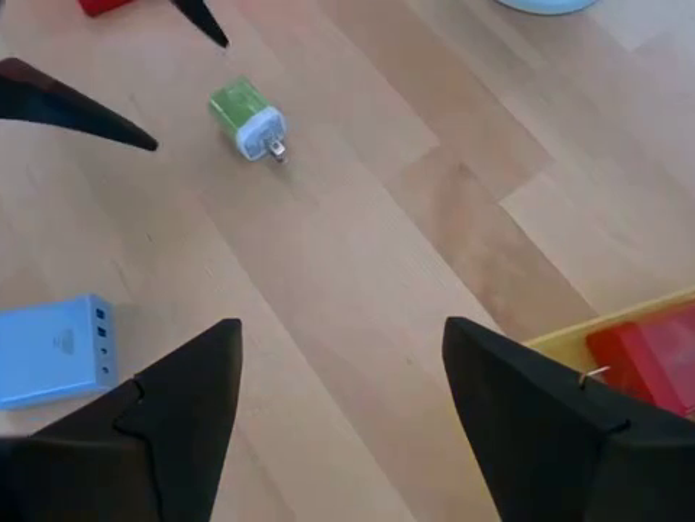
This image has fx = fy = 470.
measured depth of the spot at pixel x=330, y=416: 23 centimeters
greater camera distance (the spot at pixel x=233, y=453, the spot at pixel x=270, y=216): the spot at pixel x=270, y=216
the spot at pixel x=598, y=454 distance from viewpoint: 6 centimeters
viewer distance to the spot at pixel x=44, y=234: 25 centimeters
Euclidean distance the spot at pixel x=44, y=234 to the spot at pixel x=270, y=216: 13 centimeters
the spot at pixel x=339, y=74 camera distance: 30 centimeters
